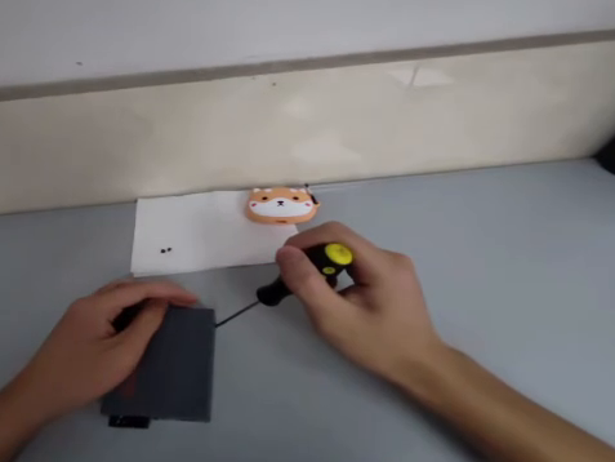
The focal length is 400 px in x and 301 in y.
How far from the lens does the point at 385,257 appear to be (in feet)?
0.821

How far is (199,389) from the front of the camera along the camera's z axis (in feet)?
0.996

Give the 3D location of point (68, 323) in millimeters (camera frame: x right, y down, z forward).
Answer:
(-170, 89, 270)

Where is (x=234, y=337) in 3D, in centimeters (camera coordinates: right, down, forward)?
(-6.1, 11.1, 33.2)

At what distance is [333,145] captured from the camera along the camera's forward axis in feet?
1.371

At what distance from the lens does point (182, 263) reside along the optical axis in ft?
1.233

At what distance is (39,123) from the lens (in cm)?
32.4

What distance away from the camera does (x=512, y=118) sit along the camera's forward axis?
0.445 metres

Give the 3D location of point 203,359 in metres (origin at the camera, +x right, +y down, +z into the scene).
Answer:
(-0.081, 0.128, 0.316)

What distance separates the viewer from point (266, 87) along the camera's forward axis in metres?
0.332

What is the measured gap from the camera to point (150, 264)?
370mm

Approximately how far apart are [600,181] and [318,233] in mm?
399

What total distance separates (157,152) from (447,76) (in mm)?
280

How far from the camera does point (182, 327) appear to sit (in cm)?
31.2

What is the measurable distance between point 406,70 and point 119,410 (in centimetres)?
41.4
